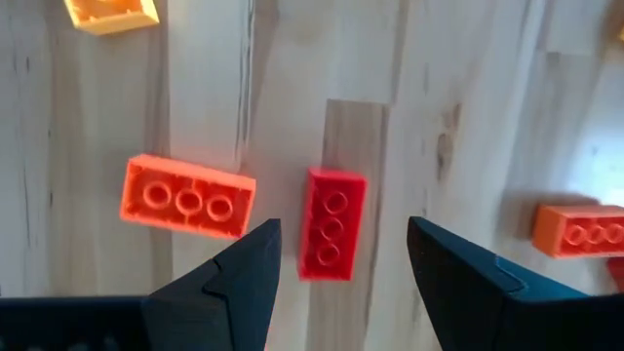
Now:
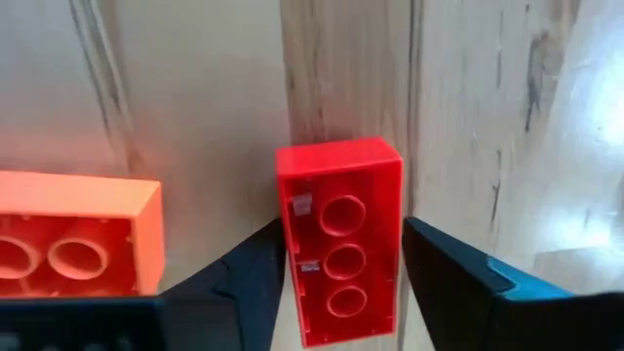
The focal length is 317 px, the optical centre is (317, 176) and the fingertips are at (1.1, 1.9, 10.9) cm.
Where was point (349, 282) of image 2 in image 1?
[332, 242]
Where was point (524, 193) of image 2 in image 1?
[439, 216]
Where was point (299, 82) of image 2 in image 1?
[329, 139]
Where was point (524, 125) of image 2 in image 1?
[437, 177]
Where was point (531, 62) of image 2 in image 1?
[439, 145]
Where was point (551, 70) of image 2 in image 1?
[448, 151]
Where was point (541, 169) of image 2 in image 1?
[448, 203]
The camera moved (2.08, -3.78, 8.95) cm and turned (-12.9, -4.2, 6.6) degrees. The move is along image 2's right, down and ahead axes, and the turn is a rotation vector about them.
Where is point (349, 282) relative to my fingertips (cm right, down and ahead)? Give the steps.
Match in image 1: (332, 242)
Lens distortion: small
Without the rotation = (332, 242) rotated by (12.9, 4.2, -6.6) degrees = (358, 167)
Parallax in y = 167 − 282 = -115 px
Pixels from centre = 167 − 176 = -9 px
Depth = (focal length × move down − pixels from centre × move ahead) / parallax = (317 × (-3.78) − (-9) × 8.95) / (-115) = (-1198.26 − (-80.55)) / (-115) = -1117.71 / (-115) = 9.7 cm
Right of the camera = (x − centre x) × depth / focal length = (349 − 317) × 9.7 / 317 = 1.0 cm
Down from the camera = (y − centre y) × depth / focal length = (282 − 176) × 9.7 / 317 = 3.2 cm
Offset = (right, down, depth) − fingertips = (1.0, 3.2, 9.7) − (1.1, 1.9, 10.9) = (-0.1, 1.3, -1.2) cm
If I closed now, would that point be between the fingertips? yes
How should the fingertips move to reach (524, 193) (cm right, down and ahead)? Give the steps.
Match in image 1: (439, 216)
Lens distortion: small
Without the rotation = (439, 216) rotated by (12.9, 4.2, -6.6) degrees = (467, 128)
Parallax in y = 128 − 193 = -65 px
Pixels from centre = 128 − 176 = -48 px
Depth = (focal length × move down − pixels from centre × move ahead) / parallax = (317 × (-3.78) − (-48) × 8.95) / (-65) = (-1198.26 − (-429.6)) / (-65) = -768.66 / (-65) = 11.8 cm
Right of the camera = (x − centre x) × depth / focal length = (524 − 317) × 11.8 / 317 = 7.7 cm
Down from the camera = (y − centre y) × depth / focal length = (193 − 176) × 11.8 / 317 = 0.6 cm
Offset = (right, down, depth) − fingertips = (7.7, 0.6, 11.8) − (1.1, 1.9, 10.9) = (6.6, -1.3, 0.9) cm
If I closed now, would that point be between the fingertips? no
